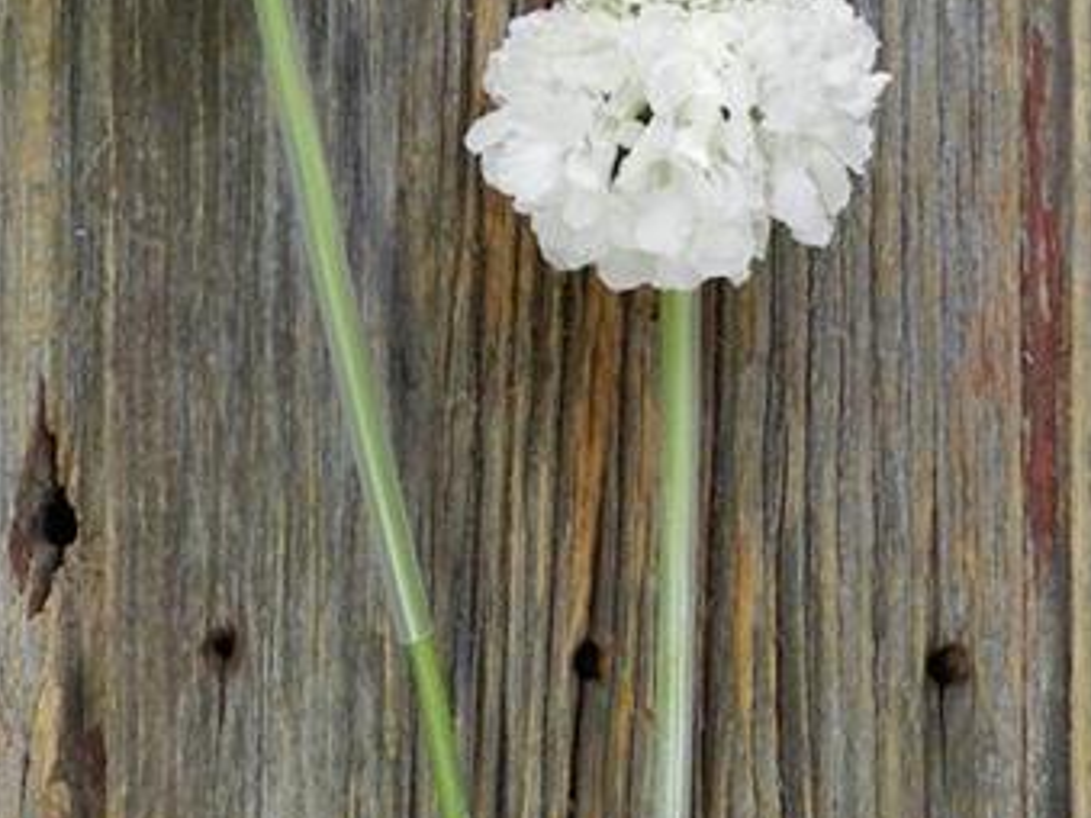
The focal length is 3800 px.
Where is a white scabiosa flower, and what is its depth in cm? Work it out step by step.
Position in the image: (680, 107)
Edge pixels: (487, 175), (873, 37)
Span in the image = √((873 - 487)² + (175 - 37)²) = 410 px
Physical span ≈ 6.0 cm
Depth = focal length · physical span / span in the image = 3800 · 6.0 / 410 = 55.6 cm
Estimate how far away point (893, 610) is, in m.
0.607
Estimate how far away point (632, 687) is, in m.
0.607
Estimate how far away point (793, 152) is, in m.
0.556
